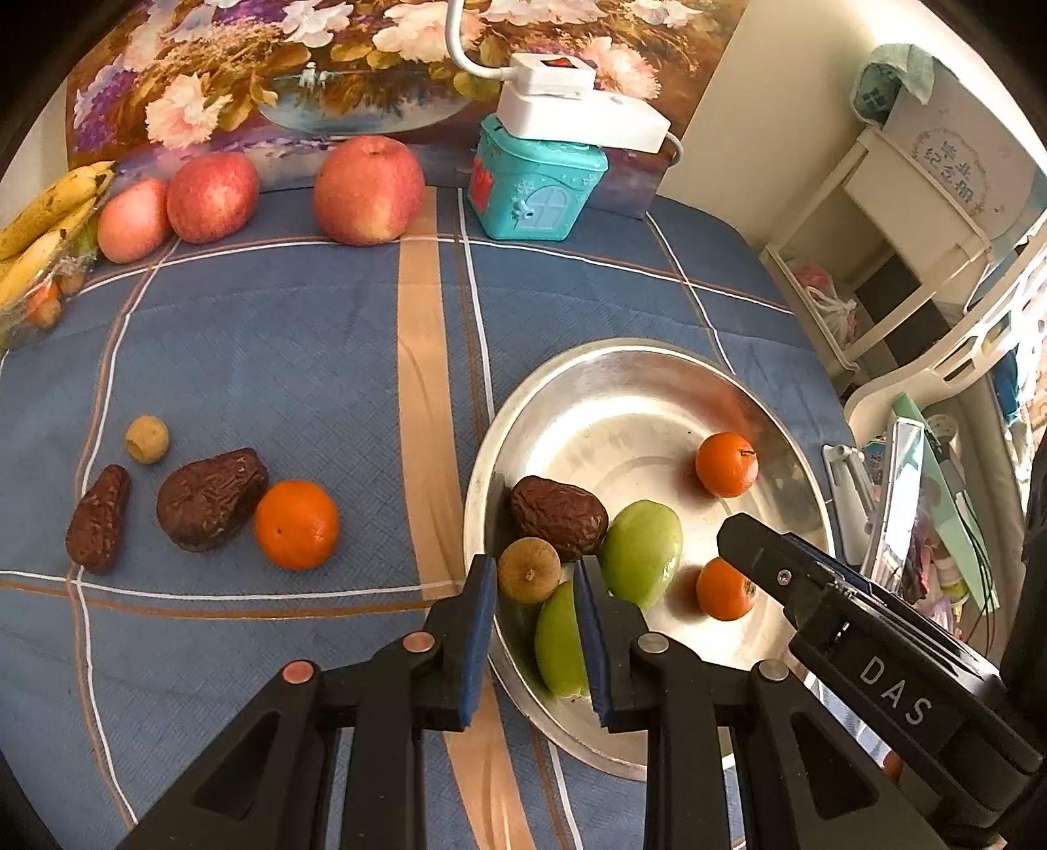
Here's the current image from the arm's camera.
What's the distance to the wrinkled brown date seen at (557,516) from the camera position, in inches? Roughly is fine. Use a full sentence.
The distance from the camera to the wrinkled brown date seen at (557,516) is 6 inches.
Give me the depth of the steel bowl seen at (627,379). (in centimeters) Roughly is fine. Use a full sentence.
The steel bowl seen at (627,379) is at a depth of 21 centimeters.
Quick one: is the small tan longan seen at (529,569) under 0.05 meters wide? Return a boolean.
true
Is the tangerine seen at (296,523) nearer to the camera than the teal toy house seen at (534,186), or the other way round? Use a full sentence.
The teal toy house seen at (534,186) and the tangerine seen at (296,523) differ in depth, and the closer of them is the tangerine.
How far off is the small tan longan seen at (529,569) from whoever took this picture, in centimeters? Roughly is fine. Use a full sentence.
In camera coordinates, the small tan longan seen at (529,569) has a depth of 15 centimeters.
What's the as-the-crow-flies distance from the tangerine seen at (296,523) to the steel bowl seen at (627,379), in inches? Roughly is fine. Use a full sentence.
The steel bowl seen at (627,379) lies at a distance from the tangerine seen at (296,523) of about 7 inches.
